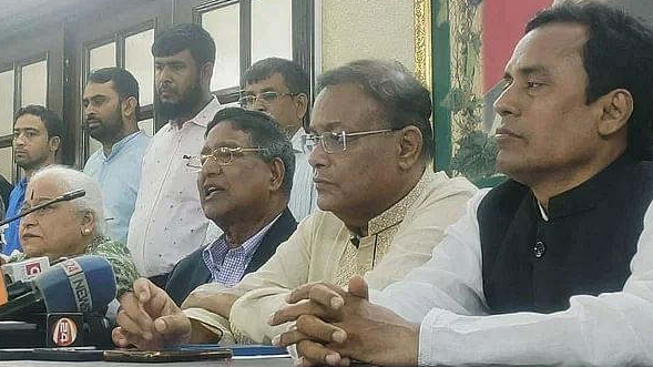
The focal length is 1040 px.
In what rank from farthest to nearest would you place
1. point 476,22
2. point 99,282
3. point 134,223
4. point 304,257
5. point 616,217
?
point 134,223
point 476,22
point 304,257
point 99,282
point 616,217

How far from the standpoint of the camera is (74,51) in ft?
18.3

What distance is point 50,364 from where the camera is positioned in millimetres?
1469

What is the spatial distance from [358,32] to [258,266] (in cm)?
112

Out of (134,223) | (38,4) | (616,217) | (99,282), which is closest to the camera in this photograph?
(616,217)

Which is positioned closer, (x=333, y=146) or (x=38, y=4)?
(x=333, y=146)

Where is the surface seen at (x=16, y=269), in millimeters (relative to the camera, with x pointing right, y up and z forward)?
(-656, -183, 2182)

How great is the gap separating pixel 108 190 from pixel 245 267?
1.67 m

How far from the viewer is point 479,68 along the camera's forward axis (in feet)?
10.4

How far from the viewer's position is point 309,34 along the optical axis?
3869 mm

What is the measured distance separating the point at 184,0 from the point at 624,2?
2.47 m

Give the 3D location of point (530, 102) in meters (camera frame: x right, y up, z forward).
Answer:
(0.35, 0.14, 1.79)

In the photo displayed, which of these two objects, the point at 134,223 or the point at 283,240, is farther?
the point at 134,223

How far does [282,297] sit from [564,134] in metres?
0.78

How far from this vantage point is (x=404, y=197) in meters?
2.44

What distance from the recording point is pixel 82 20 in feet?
18.0

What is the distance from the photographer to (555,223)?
1729mm

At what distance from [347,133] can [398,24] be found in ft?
3.90

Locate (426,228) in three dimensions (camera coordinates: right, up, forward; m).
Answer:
(0.21, -0.10, 2.22)

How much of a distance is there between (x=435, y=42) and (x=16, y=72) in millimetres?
3555

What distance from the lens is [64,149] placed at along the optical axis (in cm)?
553

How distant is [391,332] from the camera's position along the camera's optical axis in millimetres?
1410

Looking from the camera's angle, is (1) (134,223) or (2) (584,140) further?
(1) (134,223)
